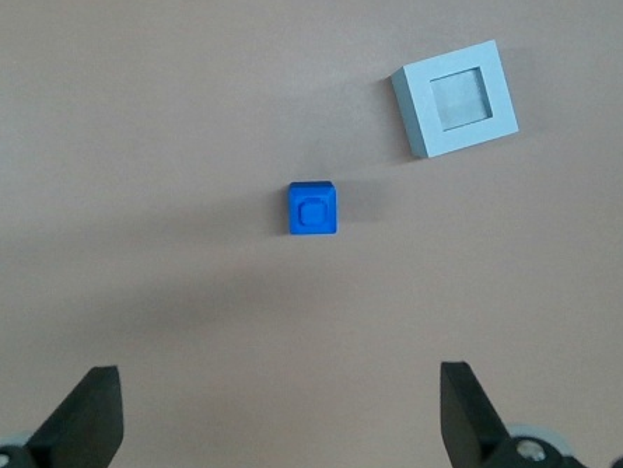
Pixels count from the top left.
Q1. If the light blue cube at (454, 98) were knocked directly away from the small bright-blue plastic block at (311, 208), would it slide toward the left or right edge of the picture?
A1. right

Q2. Suppose the camera faces due south. Is the light blue cube at (454, 98) on the west or east side of the small bright-blue plastic block at (311, 208)?
A2. west

Q3. If the photo is cropped starting at the lower edge, would the small bright-blue plastic block at (311, 208) be removed before the light blue cube at (454, 98)?
A3. yes

